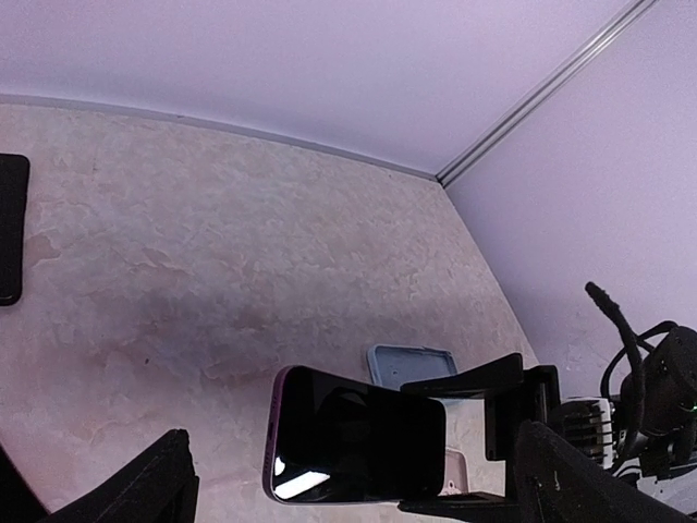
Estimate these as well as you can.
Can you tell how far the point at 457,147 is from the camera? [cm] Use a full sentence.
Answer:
The distance from the camera to the point at 457,147 is 84.9 cm.
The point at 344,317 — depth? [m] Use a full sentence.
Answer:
The range from the camera to the point at 344,317 is 0.435 m.
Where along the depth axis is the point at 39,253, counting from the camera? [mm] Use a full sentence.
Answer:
The camera sees the point at 39,253 at a depth of 247 mm.
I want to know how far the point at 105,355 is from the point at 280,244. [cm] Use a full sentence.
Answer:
In the real scene, the point at 105,355 and the point at 280,244 are separated by 23.5 cm, point to point.
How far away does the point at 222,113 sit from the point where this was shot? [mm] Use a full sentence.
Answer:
In this image, the depth of the point at 222,113 is roughly 506 mm.
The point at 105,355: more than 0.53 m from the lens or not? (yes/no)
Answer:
no
